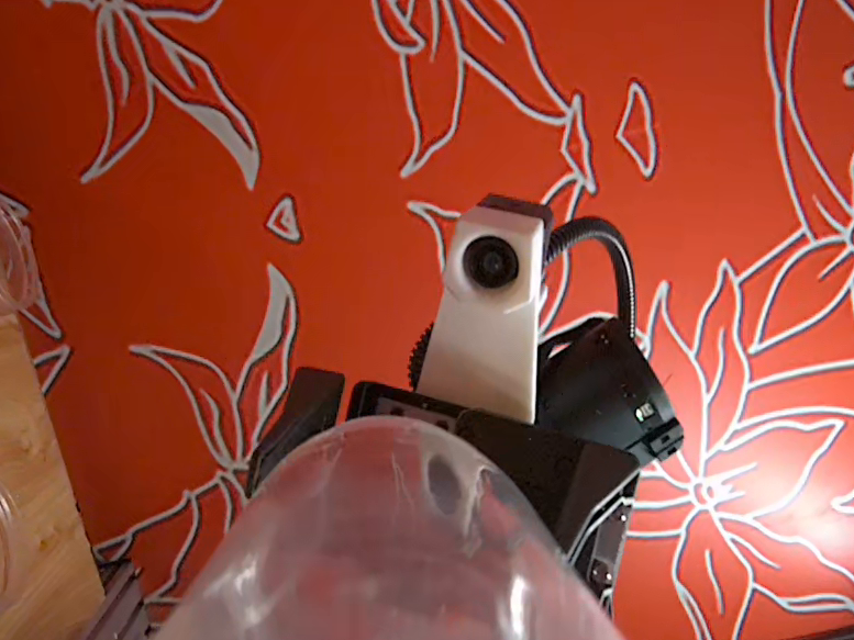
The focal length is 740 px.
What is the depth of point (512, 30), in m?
0.716
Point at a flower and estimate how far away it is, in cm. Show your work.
Position in the image: (736, 476)
Opposite edges: (714, 280), (753, 603)
Size in the image = √((753 - 714)² + (603 - 280)²) = 325 px
Physical size ≈ 34.3 cm
Depth = focal length × physical size / size in the image = 740 × 34.3 / 325 = 78.1 cm
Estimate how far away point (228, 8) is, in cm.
70.9
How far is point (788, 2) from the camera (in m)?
0.713
